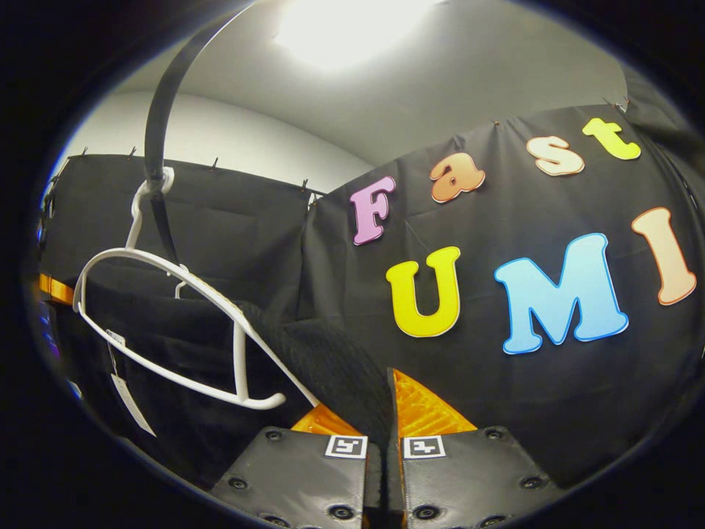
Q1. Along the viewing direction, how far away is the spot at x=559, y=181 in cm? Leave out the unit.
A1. 45.5

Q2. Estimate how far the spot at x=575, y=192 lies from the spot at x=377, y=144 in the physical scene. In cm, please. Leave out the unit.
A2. 270.6

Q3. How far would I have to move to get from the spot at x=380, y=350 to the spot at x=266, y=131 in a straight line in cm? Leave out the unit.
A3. 265.5

